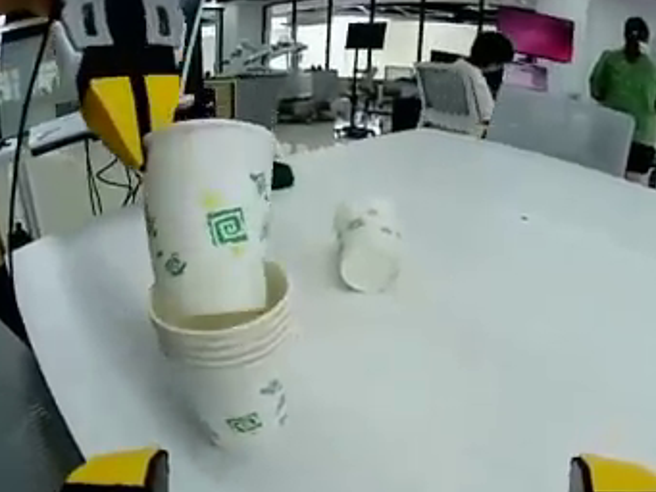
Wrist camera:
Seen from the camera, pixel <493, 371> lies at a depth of 24.4 cm.
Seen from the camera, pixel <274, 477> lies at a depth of 18.6 cm.
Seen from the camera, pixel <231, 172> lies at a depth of 15.7 cm.
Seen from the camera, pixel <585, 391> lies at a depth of 21.9 cm.
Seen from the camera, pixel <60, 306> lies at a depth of 31.5 cm.
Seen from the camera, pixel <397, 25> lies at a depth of 456.2 cm.
